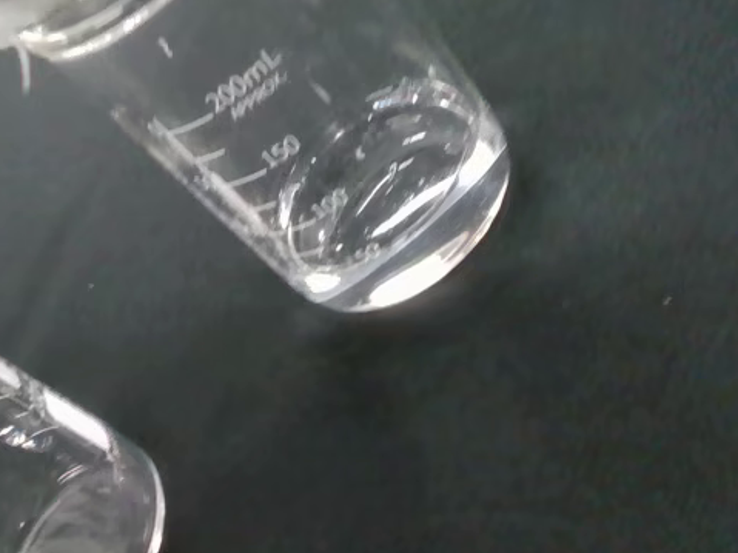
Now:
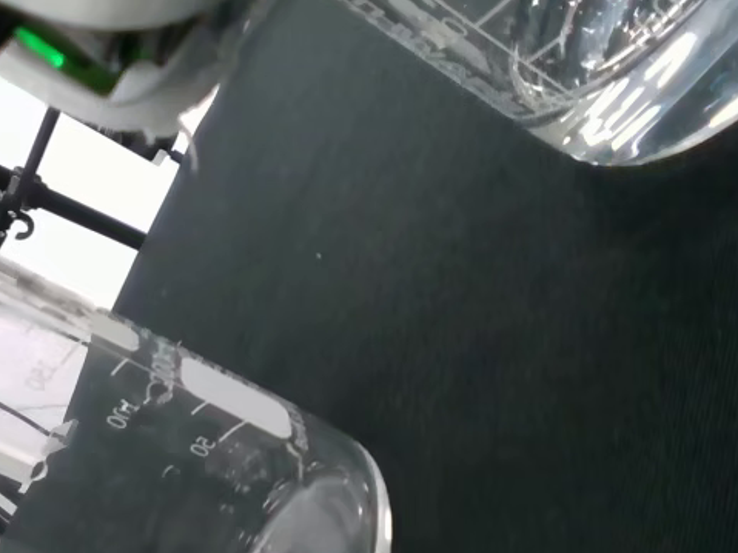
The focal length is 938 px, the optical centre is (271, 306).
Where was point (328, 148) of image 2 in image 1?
[97, 186]
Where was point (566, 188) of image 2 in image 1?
[296, 302]
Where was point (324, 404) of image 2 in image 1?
[101, 408]
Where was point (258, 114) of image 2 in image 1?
[10, 112]
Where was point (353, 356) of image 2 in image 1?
[127, 377]
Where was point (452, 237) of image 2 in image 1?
[212, 308]
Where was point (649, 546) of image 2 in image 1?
[327, 532]
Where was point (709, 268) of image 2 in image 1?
[374, 383]
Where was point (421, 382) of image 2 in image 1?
[186, 409]
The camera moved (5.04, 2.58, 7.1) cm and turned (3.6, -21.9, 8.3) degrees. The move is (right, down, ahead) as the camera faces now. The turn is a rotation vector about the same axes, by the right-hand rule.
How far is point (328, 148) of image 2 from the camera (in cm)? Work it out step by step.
In image 1: (97, 186)
Lens distortion: small
Without the rotation = (97, 186) rotated by (-3.6, 21.9, -8.3) degrees = (448, 246)
Parallax in x = 448 - 328 = 120 px
Pixels from centre = 448 - 271 = 177 px
Depth = (focal length * move right - pixels from centre * move ahead) / parallax = (938 * 5.04 - 177 * 7.1) / 120 = (4727.52 - 1256.7) / 120 = 3470.82 / 120 = 28.9 cm
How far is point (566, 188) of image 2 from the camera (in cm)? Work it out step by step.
In image 1: (296, 302)
Lens distortion: small
Without the rotation = (296, 302) rotated by (-3.6, 21.9, -8.3) degrees = (680, 332)
Parallax in y = 332 - 188 = 144 px
Pixels from centre = 332 - 306 = 26 px
Depth = (focal length * move down - pixels from centre * move ahead) / parallax = (938 * 2.58 - 26 * 7.1) / 144 = (2420.04 - 184.6) / 144 = 2235.44 / 144 = 15.5 cm
